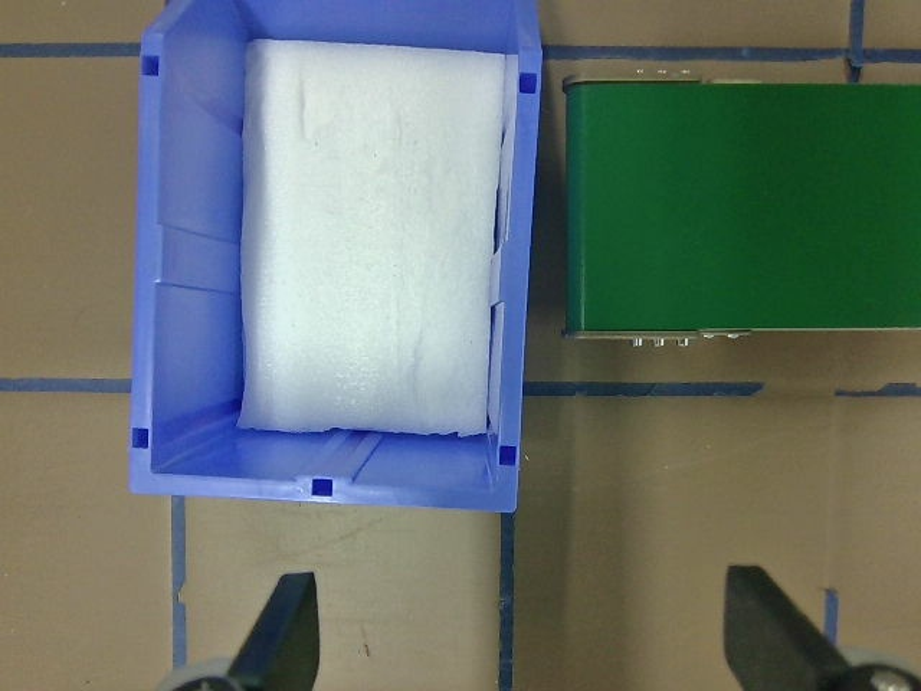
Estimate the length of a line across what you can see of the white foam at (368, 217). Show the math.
Physical span ≈ 25.3 cm
Edges: (360, 428), (376, 47)
Span in pixels = √((376 − 360)² + (428 − 47)²) = 381 px
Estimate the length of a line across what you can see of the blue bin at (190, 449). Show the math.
Physical span ≈ 20.0 cm
Edges: (137, 245), (528, 256)
Span in pixels = √((528 − 137)² + (256 − 245)²) = 391 px
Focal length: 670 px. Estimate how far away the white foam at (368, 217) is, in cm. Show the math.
Distance from the camera = focal length × physical span ÷ span in pixels = 670 × 25.3 ÷ 381 = 44.5 cm
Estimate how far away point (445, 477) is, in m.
0.368
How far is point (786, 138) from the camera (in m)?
0.403
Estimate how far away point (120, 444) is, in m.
0.482
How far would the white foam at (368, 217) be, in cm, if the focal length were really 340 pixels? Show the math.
Distance from the camera = focal length × physical span ÷ span in pixels = 340 × 25.3 ÷ 381 = 22.6 cm
